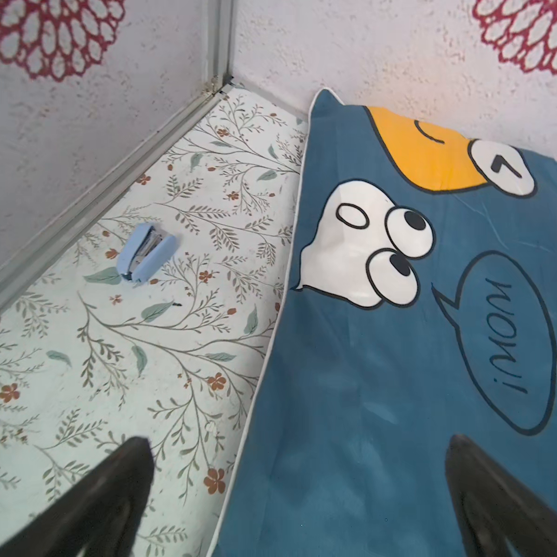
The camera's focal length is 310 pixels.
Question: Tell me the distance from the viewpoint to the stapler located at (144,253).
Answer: It's 31.4 cm away.

